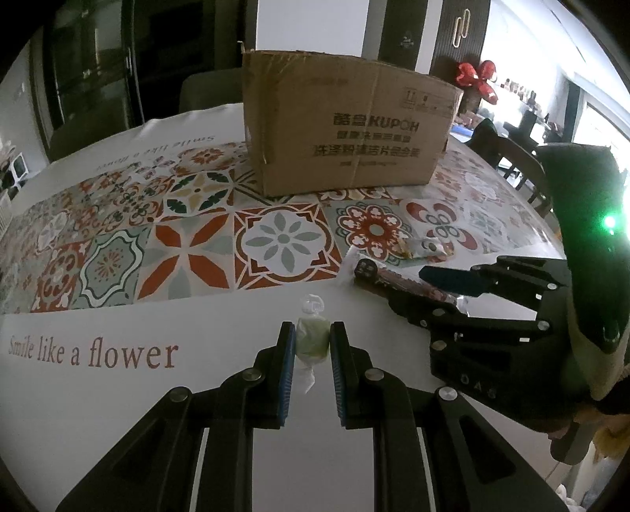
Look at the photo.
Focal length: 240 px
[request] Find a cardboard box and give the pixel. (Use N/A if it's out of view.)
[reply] (343, 126)
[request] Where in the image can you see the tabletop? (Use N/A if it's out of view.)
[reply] (187, 374)
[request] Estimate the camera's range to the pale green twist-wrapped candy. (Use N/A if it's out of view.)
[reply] Approximately 115 mm.
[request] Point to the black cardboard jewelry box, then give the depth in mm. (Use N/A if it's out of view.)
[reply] N/A
